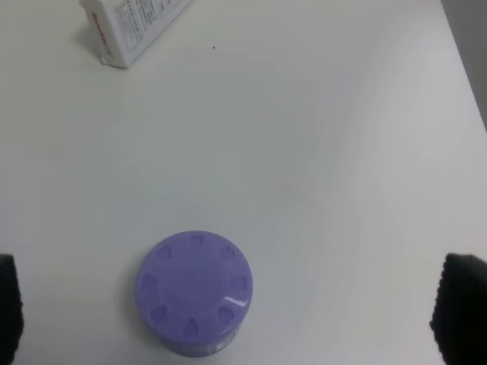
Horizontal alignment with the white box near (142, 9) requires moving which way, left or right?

Left

